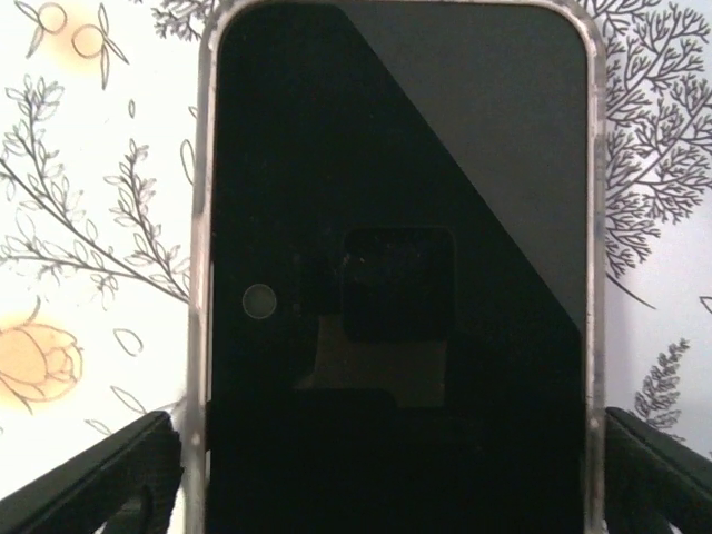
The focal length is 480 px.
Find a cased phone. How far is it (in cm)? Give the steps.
Position in the image: (396, 403)
Edges: (194, 266), (601, 266)
Size in the image = 601 - 194 = 407 px
Real size ~ 8.3 cm
Depth = focal length * real size / size in the image = 480 * 8.3 / 407 = 9.8 cm
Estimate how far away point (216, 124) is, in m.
0.094
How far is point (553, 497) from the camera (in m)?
0.094
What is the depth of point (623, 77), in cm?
9.8
